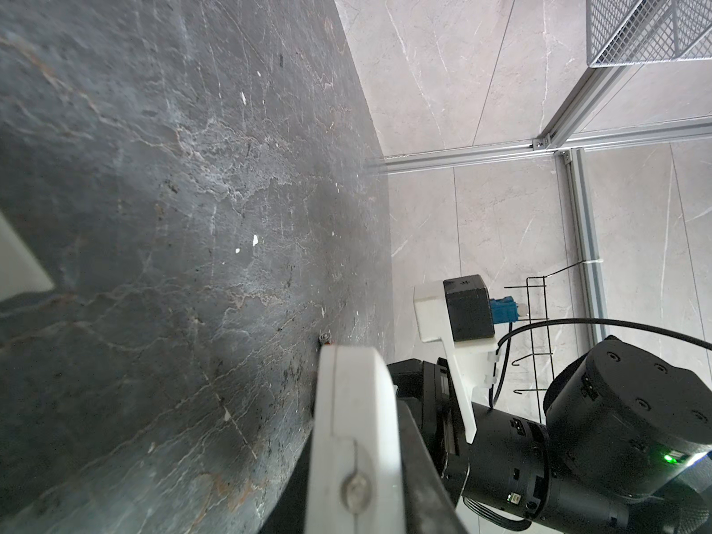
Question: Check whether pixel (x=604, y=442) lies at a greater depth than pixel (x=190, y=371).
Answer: Yes.

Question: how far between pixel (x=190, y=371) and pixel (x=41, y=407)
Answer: 4.5 cm.

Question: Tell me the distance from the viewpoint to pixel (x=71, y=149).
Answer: 7.9 cm.

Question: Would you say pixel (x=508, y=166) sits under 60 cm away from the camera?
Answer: No.

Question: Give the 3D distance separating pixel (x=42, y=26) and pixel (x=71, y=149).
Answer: 2.7 cm.

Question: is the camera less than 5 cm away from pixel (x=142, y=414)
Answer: No.

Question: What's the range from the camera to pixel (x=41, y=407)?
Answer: 7.3 cm.

